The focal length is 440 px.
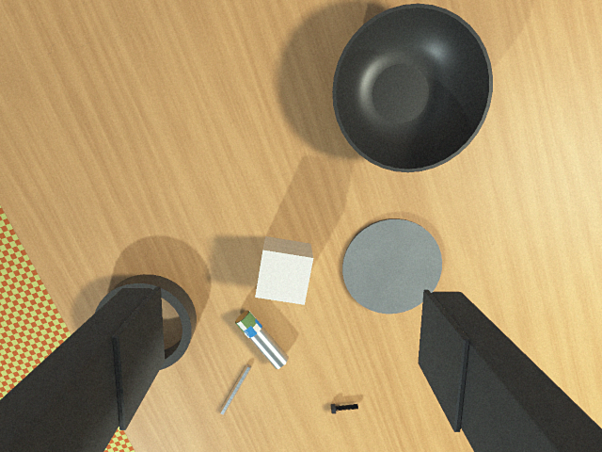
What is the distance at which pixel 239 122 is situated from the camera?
40.2cm

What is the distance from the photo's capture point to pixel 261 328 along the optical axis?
1.443 feet

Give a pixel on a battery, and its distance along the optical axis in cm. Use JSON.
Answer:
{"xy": [261, 339], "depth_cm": 43.6}

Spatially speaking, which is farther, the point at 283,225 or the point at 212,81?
the point at 283,225

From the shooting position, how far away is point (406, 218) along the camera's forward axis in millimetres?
429

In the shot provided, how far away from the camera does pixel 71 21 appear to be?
377 mm

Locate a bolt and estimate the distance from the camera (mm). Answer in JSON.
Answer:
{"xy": [343, 408], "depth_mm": 471}

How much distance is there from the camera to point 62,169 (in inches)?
16.05

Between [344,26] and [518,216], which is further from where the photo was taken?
[518,216]

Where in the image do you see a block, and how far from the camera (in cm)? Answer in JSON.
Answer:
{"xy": [284, 270], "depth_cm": 39.0}

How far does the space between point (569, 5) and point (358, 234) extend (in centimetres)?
27.2

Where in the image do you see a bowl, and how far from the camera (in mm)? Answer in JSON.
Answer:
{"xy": [412, 88], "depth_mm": 395}

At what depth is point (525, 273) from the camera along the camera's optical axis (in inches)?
17.57

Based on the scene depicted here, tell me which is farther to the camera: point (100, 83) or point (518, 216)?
point (518, 216)

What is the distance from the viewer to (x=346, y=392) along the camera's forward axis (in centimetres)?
47.4

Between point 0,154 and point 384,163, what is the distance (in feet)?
1.138

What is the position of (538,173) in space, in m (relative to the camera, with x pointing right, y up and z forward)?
(0.227, 0.050, 0.421)

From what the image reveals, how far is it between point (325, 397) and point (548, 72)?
38.6 cm

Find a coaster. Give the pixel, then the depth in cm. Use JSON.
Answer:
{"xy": [391, 266], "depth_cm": 43.6}

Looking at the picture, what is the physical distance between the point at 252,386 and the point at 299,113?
0.938 ft

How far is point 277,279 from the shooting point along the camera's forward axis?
1.287 feet

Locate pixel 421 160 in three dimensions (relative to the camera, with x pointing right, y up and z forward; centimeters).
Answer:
(10.5, 5.7, 38.3)
